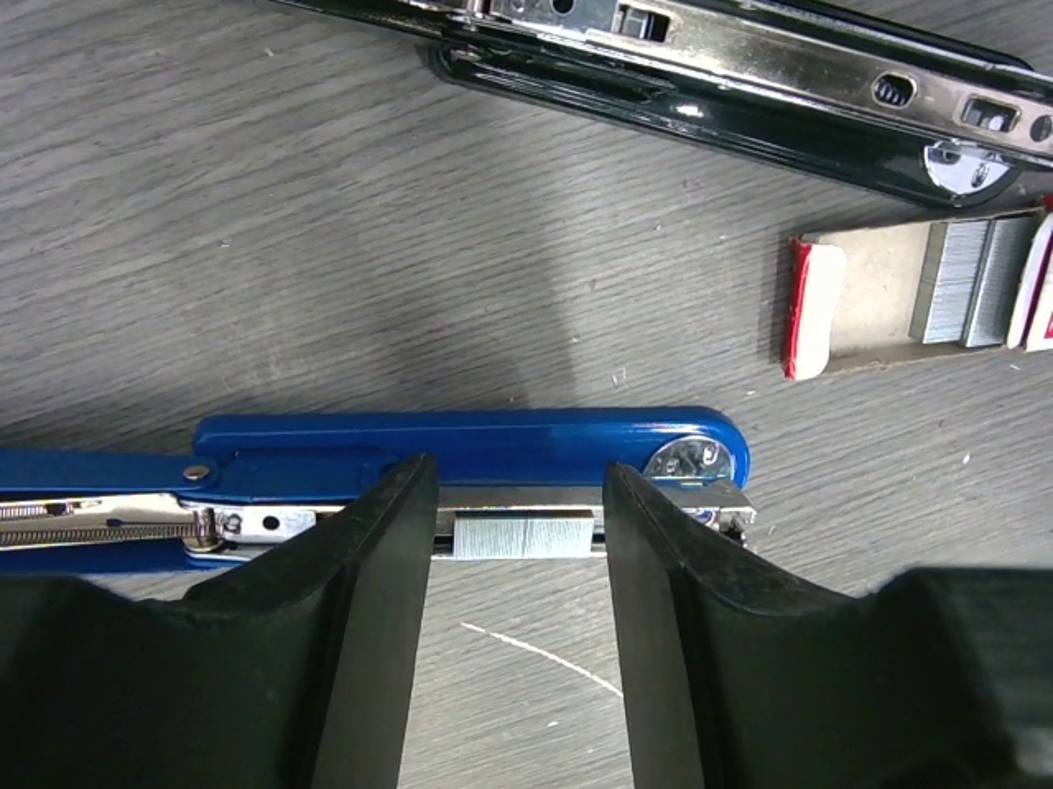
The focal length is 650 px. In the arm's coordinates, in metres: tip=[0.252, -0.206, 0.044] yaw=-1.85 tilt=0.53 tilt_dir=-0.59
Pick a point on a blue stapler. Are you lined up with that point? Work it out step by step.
Blue stapler: pixel (520, 472)
Where the gripper would land: (508, 444)
Offset right in the picture ≈ 0.003 m
Offset up in the picture ≈ -0.005 m
Picture right, in the arm's axes = (cos(yaw), sin(yaw)) = (cos(-1.85), sin(-1.85)) = (-0.276, -0.961)
Picture up, in the arm's axes = (-sin(yaw), cos(yaw)) = (0.961, -0.276)
Move = offset right * picture right + offset up * picture up = 0.003 * (-0.276, -0.961) + (-0.005) * (0.961, -0.276) = (-0.006, -0.002) m
Target = tip + move = (0.252, -0.206) + (-0.006, -0.002) = (0.246, -0.208) m
Distance to move = sqrt((-0.006)^2 + (-0.002)^2) = 0.006 m
Lined up (within 0.02 m)? 0.006 < 0.02, so yes
